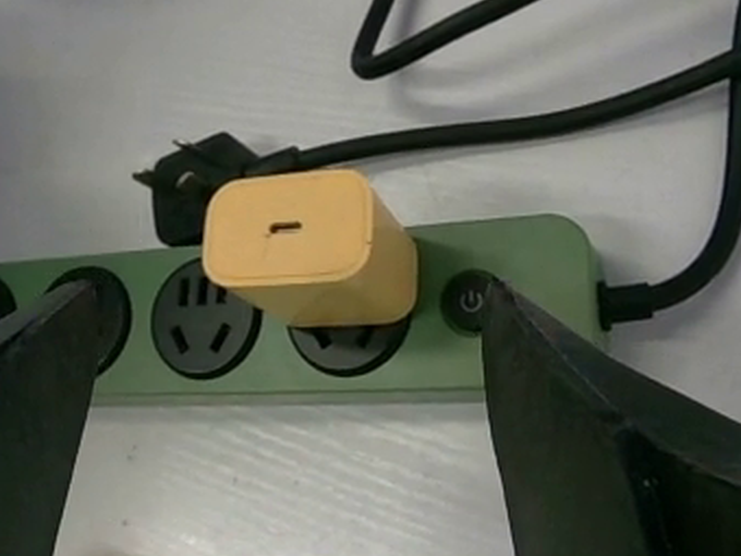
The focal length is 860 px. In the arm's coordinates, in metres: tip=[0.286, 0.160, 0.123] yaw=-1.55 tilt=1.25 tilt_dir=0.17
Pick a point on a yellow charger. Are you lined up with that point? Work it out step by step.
Yellow charger: at (301, 245)
Going straight down, the gripper lands at: (432, 374)
Error right in the image ≈ -0.017 m
Error up in the image ≈ 0.023 m
Image right, in the arm's axes = (cos(yaw), sin(yaw)) = (cos(-1.55), sin(-1.55)) = (0.021, -1.000)
Image up, in the arm's axes = (-sin(yaw), cos(yaw)) = (1.000, 0.021)
Move = error right * image right + error up * image up = -0.017 * (0.021, -1.000) + 0.023 * (1.000, 0.021) = (0.023, 0.017) m
Goal = tip + move = (0.286, 0.160) + (0.023, 0.017) = (0.309, 0.177) m
Length of the move = sqrt(0.023^2 + 0.017^2) = 0.029 m
Lined up (within 0.02 m)? 0.029 >= 0.02, so no
